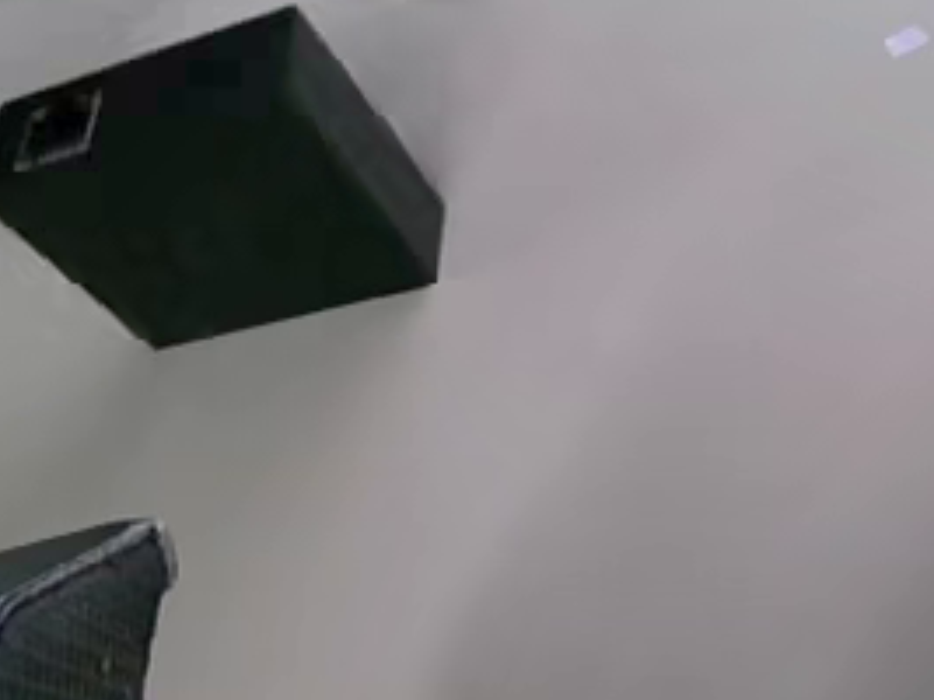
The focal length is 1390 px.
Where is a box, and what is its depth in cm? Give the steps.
Position in the image: (215, 180)
Edge pixels: (39, 252), (394, 133)
Size in pixels = √((394 - 39)² + (252 - 133)²) = 374 px
Actual size ≈ 5.8 cm
Distance = focal length · actual size / size in pixels = 1390 · 5.8 / 374 = 21.6 cm
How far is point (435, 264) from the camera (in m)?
0.210
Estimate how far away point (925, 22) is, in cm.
18.4
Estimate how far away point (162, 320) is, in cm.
22.5
